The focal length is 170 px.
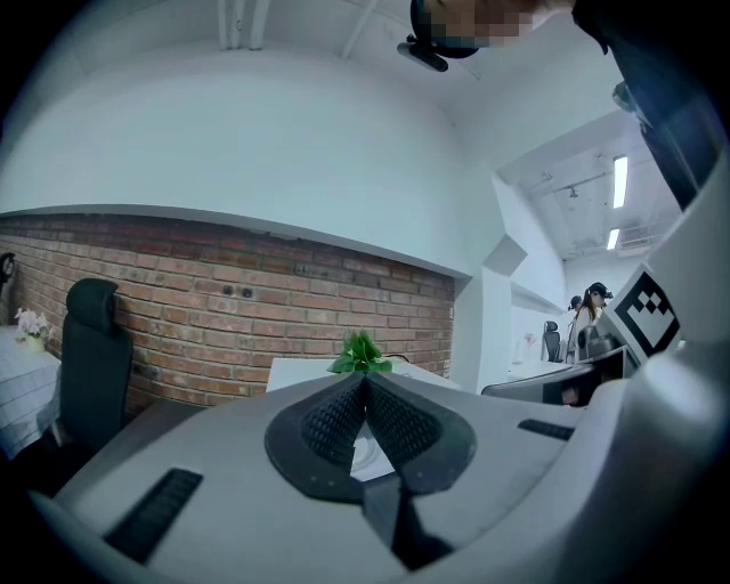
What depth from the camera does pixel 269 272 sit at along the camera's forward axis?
56.7 cm

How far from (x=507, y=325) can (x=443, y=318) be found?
0.47 metres

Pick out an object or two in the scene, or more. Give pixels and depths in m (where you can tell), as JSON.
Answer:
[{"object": "person", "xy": [592, 307]}, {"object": "brick wall", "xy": [227, 307], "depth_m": 0.491}, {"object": "plant", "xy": [361, 354], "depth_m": 0.371}, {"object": "black chair", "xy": [94, 358]}]

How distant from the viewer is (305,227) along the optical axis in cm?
50.7

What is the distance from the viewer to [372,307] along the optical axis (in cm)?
73.0

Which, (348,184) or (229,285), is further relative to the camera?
(348,184)

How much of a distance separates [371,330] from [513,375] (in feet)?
3.96

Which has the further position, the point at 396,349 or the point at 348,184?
the point at 396,349

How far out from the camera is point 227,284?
49.8cm

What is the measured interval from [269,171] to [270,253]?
286 mm

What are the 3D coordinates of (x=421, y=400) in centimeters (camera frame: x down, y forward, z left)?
(5.2, 7.0, -2.6)

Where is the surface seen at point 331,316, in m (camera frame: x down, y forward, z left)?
(0.103, 0.649, 0.127)

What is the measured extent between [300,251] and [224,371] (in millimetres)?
510

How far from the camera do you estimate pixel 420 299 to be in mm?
853

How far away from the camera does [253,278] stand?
540 millimetres

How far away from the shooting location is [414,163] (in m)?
0.77

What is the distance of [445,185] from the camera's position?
86.3 centimetres

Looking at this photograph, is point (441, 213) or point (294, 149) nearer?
point (294, 149)
